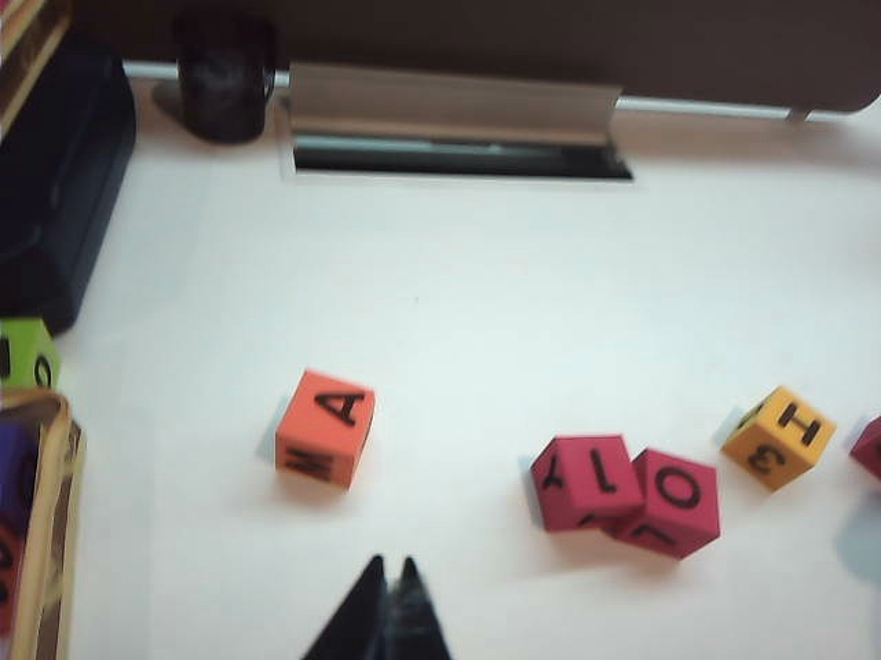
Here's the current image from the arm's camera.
<question>is the gripper right of the pink block @ 582,473
Write 1 for yes and 0 for no.</question>
<answer>0</answer>
<question>In order to align with the orange block @ 322,429, should the arm translate left or right?</question>
<answer>My answer: left.</answer>
<question>What is the separation between the fingertips and the lime-green cube, in centimetres? Roughly is fine.</question>
<answer>37 centimeters in a straight line.</answer>
<question>How far would my fingertips travel in a straight line to get to the yellow block @ 778,440, in centimetres? Roughly is fine.</question>
<answer>I estimate 44 centimeters.</answer>
<question>How far does the TCP still need to travel forward to reach the level of the orange block @ 322,429, in centimetres? Roughly is fine.</question>
<answer>The orange block @ 322,429: 24 centimeters.</answer>
